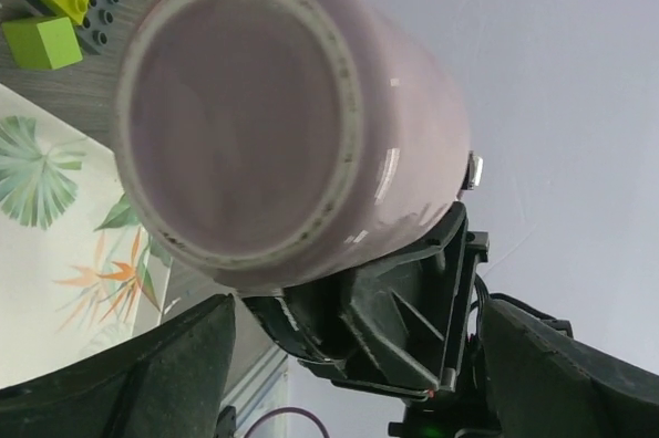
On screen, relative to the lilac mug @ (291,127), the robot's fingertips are lower.
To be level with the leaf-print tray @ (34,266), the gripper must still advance 3.8 inches.
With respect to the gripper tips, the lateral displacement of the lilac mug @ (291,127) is 0.6 inches to the left.
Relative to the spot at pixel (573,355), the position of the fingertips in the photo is higher.
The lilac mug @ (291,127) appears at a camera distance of 4.6 inches.
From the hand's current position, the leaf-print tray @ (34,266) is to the left.
